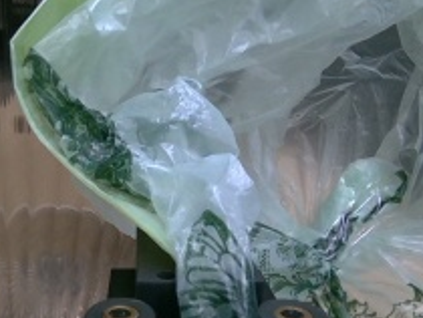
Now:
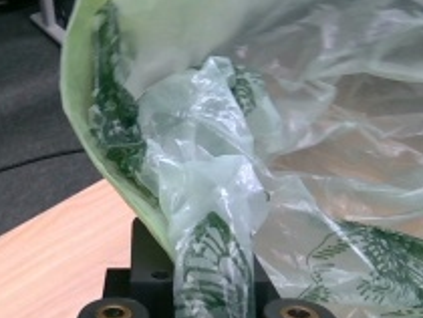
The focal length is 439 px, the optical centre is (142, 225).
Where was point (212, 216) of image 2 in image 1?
moved
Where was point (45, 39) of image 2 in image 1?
out of view
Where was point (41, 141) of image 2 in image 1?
out of view
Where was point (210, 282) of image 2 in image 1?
moved
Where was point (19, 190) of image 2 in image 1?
out of view
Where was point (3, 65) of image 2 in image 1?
out of view
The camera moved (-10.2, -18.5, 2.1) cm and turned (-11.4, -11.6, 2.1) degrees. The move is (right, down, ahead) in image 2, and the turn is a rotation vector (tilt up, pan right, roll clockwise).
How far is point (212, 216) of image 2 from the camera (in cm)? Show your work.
Same point in image 1: it moved, so can't triangulate
Estimated depth ≈ 8.9 cm
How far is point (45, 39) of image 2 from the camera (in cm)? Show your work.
Same point in image 1: out of view, so can't triangulate
Estimated depth ≈ 195.7 cm
